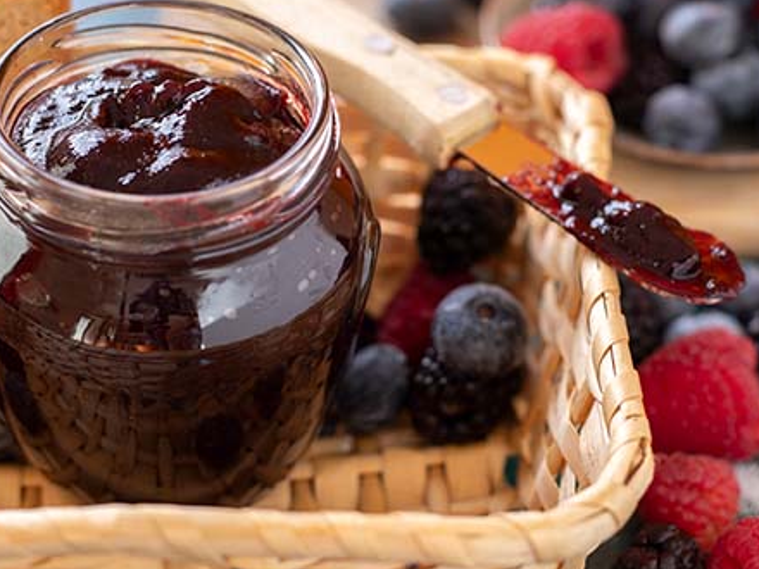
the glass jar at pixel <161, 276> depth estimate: 41.1 cm.
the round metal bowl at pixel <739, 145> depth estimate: 57.8 cm.
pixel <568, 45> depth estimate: 56.0 cm.
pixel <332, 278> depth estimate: 42.6 cm.
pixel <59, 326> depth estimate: 41.6 cm.
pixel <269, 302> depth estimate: 41.7 cm.
